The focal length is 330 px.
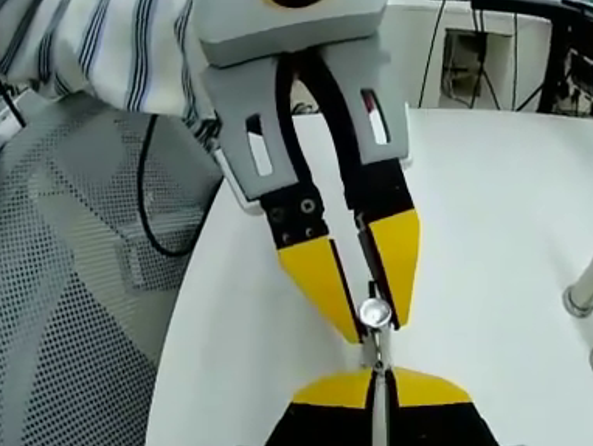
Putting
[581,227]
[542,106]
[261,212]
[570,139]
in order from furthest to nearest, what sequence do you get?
[542,106] > [570,139] > [581,227] > [261,212]

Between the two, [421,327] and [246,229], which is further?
[246,229]

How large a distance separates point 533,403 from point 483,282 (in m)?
0.090

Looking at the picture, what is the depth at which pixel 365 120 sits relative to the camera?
0.420 feet

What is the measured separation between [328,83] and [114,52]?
149 millimetres

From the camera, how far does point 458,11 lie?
4.201 feet

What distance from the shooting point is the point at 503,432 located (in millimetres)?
119

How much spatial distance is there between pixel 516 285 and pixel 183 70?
259 millimetres

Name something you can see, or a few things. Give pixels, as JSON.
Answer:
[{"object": "mesh chair", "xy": [50, 359]}, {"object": "cotter pin", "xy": [381, 353]}]

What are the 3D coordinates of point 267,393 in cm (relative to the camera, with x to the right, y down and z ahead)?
(-2.0, 9.5, 16.7)

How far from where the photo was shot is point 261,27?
10.4 cm

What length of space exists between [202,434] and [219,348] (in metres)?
0.056

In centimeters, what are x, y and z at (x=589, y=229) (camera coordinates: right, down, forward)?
(24.5, 0.5, 19.8)

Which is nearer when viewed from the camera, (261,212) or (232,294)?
(261,212)

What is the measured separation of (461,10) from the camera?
126.7 centimetres

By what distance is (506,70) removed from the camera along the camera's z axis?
1.388 metres

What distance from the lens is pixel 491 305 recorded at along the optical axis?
0.177 metres

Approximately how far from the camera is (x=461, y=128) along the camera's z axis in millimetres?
339
